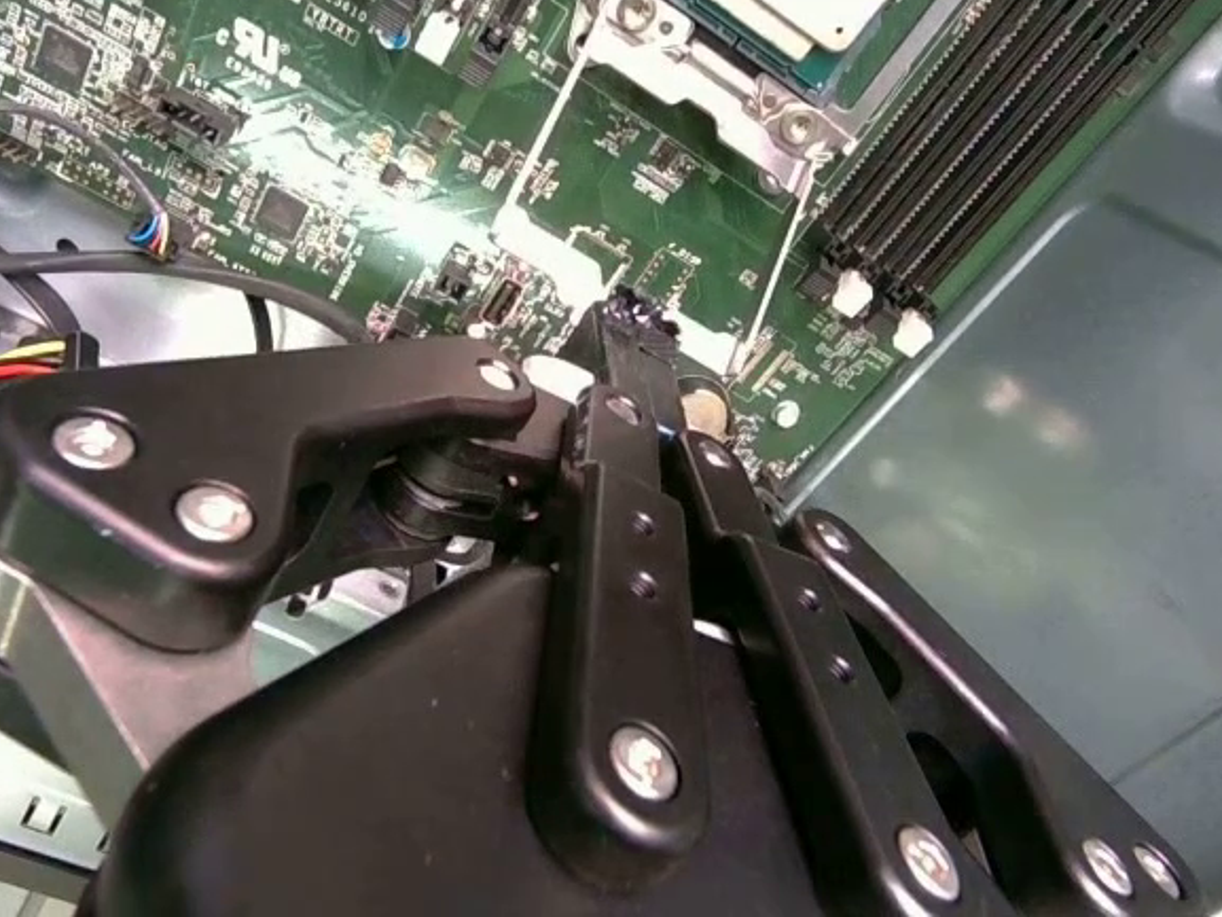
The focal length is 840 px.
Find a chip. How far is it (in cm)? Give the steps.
Position in the image: (62, 64)
Edges: (50, 84), (74, 36)
Size in the image = √((74 − 50)² + (84 − 36)²) = 54 px
Physical size ≈ 1.3 cm
Depth = focal length × physical size / size in the image = 840 × 1.3 / 54 = 20.2 cm
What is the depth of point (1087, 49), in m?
0.19
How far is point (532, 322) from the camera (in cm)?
22.7
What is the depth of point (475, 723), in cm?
6.8
